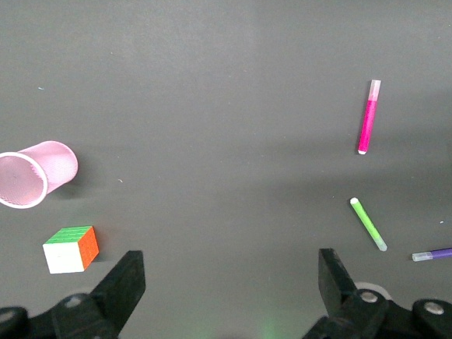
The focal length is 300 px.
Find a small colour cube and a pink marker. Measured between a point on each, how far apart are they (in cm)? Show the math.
Small colour cube: at (70, 251), depth ≈ 52.7 cm
Pink marker: at (369, 118), depth ≈ 52.9 cm
Gap in the image plane ≈ 57.6 cm
Depth gap = 52.9 - 52.7 = 0.2 cm
Distance = √(gap in the image plane² + depth gap²) = √(57.6² + 0.2²) = 57.6 cm
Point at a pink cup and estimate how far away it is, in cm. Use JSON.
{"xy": [26, 181], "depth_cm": 51.6}
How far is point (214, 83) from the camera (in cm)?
51.6
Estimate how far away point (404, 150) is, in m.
0.556
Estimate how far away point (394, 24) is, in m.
0.497
